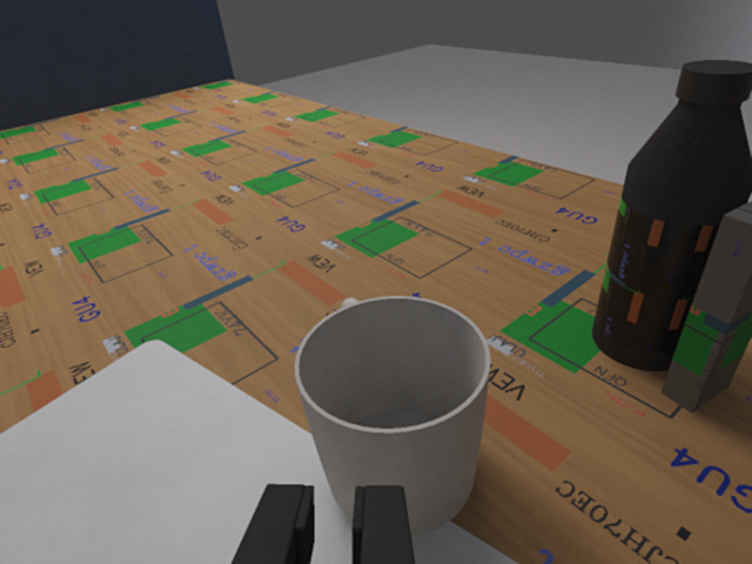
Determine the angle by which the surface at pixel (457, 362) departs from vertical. ~3 degrees
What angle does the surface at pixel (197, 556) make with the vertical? ~90 degrees
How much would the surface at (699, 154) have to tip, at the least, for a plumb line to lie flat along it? ~26 degrees
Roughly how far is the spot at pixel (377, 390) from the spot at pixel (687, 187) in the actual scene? ~7.3 inches
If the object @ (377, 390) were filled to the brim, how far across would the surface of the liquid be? ~3.1 inches
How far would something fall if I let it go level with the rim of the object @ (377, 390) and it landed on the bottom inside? ~3.0 inches
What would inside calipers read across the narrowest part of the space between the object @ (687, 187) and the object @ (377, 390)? ~4.3 inches
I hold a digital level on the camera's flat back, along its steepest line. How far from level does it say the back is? ~56 degrees
